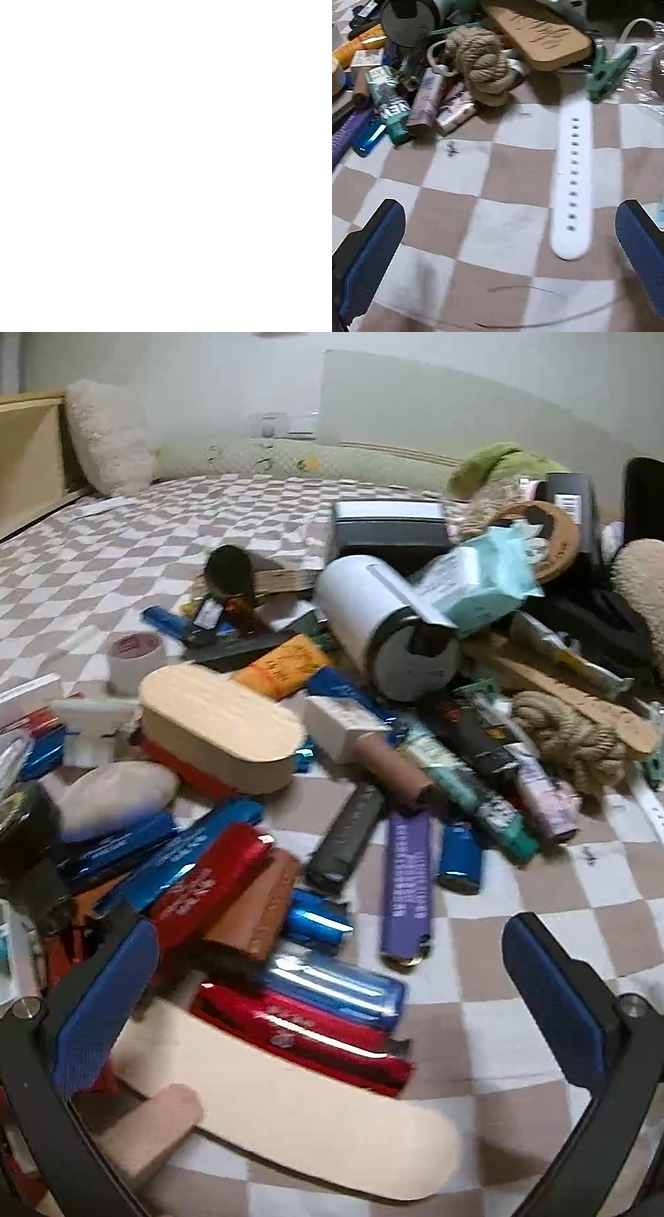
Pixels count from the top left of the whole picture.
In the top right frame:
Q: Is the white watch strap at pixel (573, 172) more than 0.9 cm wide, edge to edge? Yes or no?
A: yes
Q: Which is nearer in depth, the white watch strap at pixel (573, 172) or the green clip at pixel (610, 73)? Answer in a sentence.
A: The closer one is the white watch strap.
